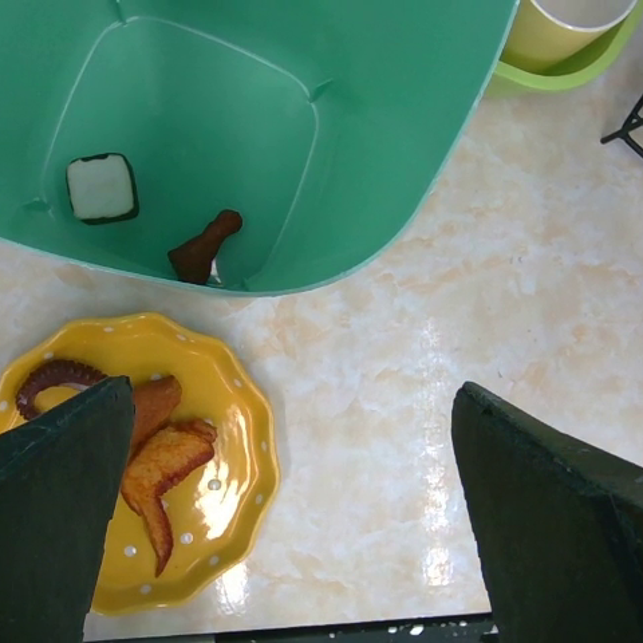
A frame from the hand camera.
**Question:** When the small white cube at pixel (101, 180) is dragged toward the photo's centre, which side of it leads, left or right?
**Answer:** right

**Question:** Is a left pan the correct fix for the small white cube at pixel (101, 180) being off-centre?
**Answer:** yes

